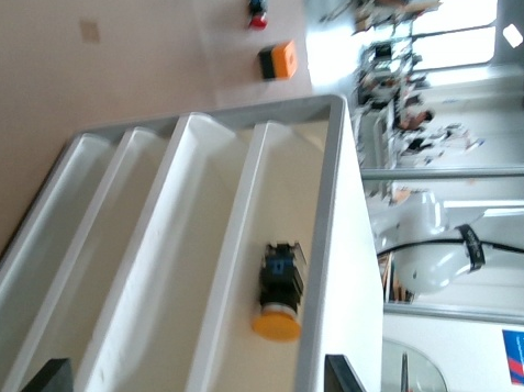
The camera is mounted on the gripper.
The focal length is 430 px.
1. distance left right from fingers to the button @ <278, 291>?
right: 4.8 cm
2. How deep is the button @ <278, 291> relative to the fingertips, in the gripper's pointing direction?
15.4 cm
